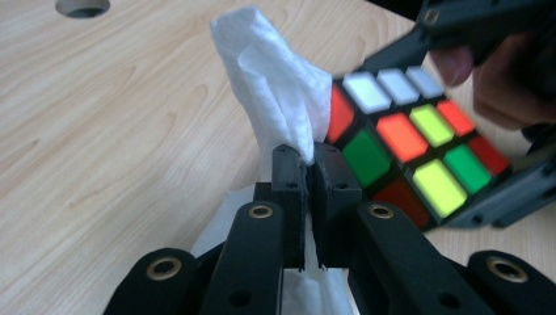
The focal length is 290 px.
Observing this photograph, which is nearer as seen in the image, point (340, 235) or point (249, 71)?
point (340, 235)

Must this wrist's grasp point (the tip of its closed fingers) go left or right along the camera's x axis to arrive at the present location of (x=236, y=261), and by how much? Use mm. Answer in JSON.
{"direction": "left", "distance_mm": 18}

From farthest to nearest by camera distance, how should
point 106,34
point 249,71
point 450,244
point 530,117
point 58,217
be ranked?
point 106,34
point 450,244
point 58,217
point 530,117
point 249,71

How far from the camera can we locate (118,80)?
245 mm

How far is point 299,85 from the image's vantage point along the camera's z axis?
9.1cm

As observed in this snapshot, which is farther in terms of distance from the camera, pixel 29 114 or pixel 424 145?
pixel 29 114

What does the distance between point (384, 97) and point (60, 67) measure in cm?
27.3

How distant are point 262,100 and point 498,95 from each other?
142 millimetres

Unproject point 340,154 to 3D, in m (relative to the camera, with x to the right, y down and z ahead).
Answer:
(0.021, -0.001, 0.094)

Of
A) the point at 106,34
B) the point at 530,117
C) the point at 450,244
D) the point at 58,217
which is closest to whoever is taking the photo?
the point at 530,117

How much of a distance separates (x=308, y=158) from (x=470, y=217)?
5.7cm

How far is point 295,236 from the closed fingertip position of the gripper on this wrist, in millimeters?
39

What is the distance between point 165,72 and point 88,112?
7.3cm

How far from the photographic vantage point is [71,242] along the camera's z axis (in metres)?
0.17

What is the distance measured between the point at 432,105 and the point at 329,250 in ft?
0.23

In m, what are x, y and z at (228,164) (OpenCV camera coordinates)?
(-0.038, 0.005, 0.217)

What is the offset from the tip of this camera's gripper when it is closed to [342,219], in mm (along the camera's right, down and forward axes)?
(7, 8, -41)

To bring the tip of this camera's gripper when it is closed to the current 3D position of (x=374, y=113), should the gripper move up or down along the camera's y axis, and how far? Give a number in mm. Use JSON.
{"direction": "up", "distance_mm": 22}

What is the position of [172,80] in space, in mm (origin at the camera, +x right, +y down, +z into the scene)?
(-95, -69, 255)

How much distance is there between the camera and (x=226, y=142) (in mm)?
228

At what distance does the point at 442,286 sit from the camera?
4.8 cm

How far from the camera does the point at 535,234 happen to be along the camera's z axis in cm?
22.8

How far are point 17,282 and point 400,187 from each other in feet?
0.66

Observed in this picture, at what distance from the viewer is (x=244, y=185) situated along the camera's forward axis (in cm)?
21.0

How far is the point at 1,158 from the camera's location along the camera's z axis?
0.628ft

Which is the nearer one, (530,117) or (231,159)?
(530,117)

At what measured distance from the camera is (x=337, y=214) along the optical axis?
7.2 centimetres
